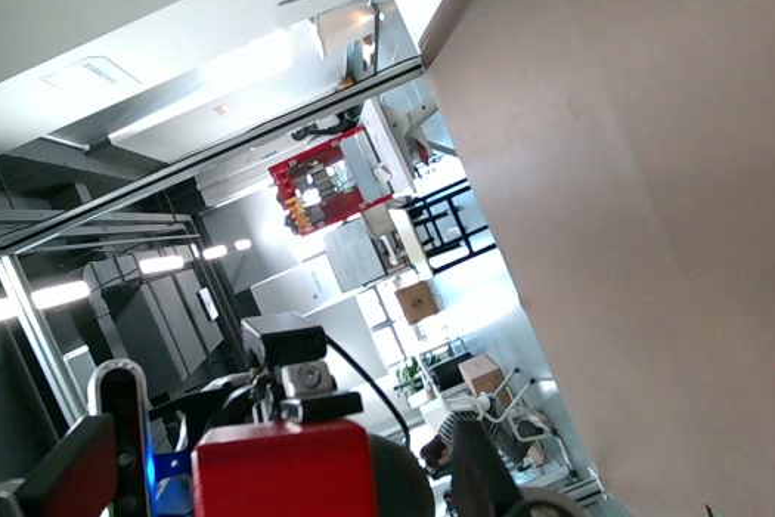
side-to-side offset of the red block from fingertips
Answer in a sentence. Measured sideways from the fingers, the position of the red block is 0.004 m left.
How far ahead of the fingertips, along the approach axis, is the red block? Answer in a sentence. The approach depth from the fingertips to the red block is about 0.034 m.
